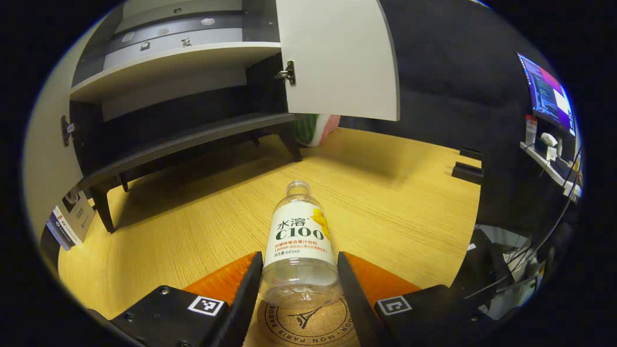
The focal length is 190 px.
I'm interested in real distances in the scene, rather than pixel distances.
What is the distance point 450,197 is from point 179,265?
420 millimetres

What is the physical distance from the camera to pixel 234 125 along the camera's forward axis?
0.319 metres

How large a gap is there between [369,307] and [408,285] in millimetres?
32

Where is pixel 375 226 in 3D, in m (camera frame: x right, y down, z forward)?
(0.086, 0.076, 0.221)

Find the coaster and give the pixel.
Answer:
(307,329)

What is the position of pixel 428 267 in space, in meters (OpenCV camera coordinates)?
(0.128, 0.112, 0.147)

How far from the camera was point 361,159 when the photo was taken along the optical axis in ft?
1.419

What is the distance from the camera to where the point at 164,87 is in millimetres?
367

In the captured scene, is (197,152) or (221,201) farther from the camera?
(197,152)

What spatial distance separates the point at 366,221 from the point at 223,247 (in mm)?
187

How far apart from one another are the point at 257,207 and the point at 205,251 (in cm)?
11.4

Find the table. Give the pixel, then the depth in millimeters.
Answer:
(189, 237), 215 millimeters

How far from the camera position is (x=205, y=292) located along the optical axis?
71 mm

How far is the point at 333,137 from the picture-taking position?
2.091 ft

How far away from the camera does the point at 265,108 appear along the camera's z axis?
50.5cm

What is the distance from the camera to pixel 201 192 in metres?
0.341

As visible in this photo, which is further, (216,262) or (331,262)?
(216,262)

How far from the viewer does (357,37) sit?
8.03 inches

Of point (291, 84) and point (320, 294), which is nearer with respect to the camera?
point (320, 294)
